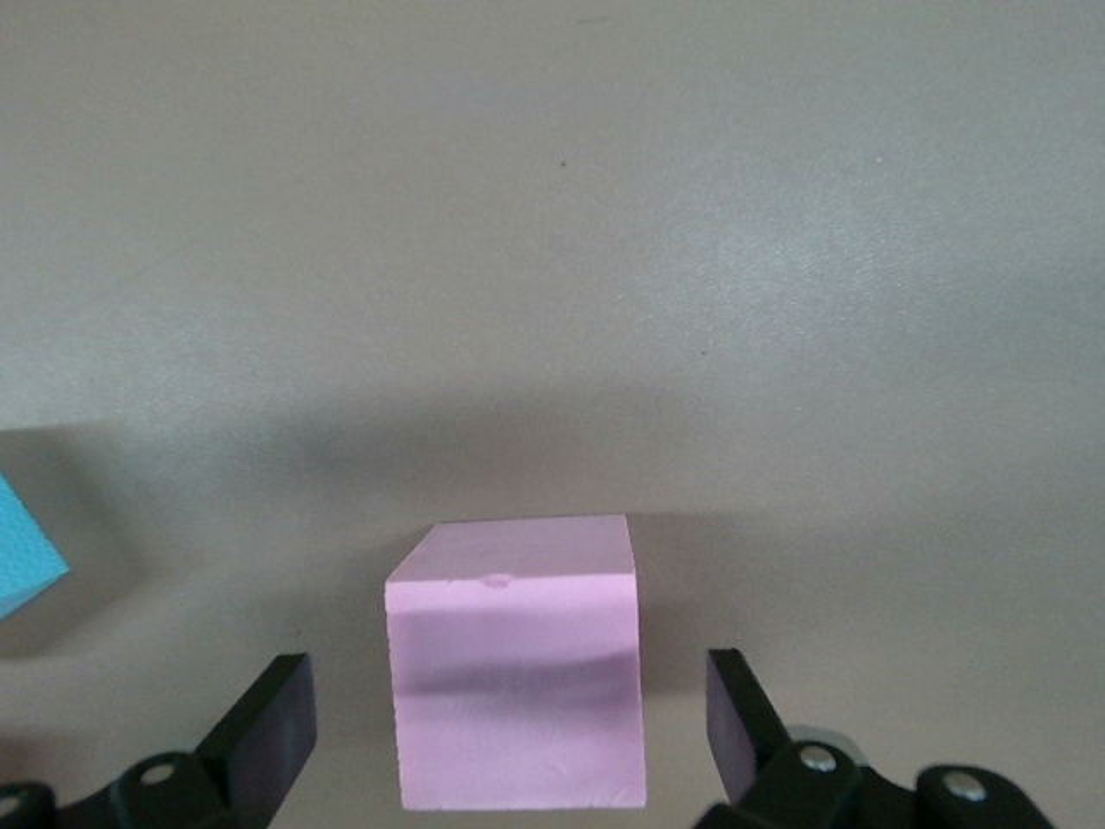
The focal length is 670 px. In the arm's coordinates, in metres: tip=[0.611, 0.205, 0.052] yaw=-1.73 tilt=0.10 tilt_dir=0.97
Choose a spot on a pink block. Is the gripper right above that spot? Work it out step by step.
Pink block: pixel (511, 657)
Spot straight below the gripper: (512, 660)
Offset right in the picture ≈ 0.000 m
Offset up in the picture ≈ 0.002 m
Picture right, in the arm's axes = (cos(yaw), sin(yaw)) = (cos(-1.73), sin(-1.73)) = (-0.159, -0.987)
Picture up, in the arm's axes = (-sin(yaw), cos(yaw)) = (0.987, -0.159)
Move = offset right × picture right + offset up × picture up = 0.000 × (-0.159, -0.987) + 0.002 × (0.987, -0.159) = (0.002, 0.000) m
New position = tip + move = (0.611, 0.205) + (0.002, 0.000) = (0.613, 0.205) m
Distance to move = √(0.002² + 0.000²) = 0.002 m
Lined up (within 0.02 m)? 0.002 < 0.02, so yes
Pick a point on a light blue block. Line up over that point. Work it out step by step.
Light blue block: pixel (26, 551)
Spot straight below the gripper: (512, 660)
Offset right in the picture ≈ -0.171 m
Offset up in the picture ≈ 0.013 m
Picture right, in the arm's axes = (cos(yaw), sin(yaw)) = (cos(-1.73), sin(-1.73)) = (-0.159, -0.987)
Picture up, in the arm's axes = (-sin(yaw), cos(yaw)) = (0.987, -0.159)
Move = offset right × picture right + offset up × picture up = -0.171 × (-0.159, -0.987) + 0.013 × (0.987, -0.159) = (0.040, 0.167) m
New position = tip + move = (0.611, 0.205) + (0.040, 0.167) = (0.651, 0.372) m
Distance to move = √(0.040² + 0.167²) = 0.172 m
Lined up to begin with (within 0.02 m)? 0.172 ≥ 0.02, so no
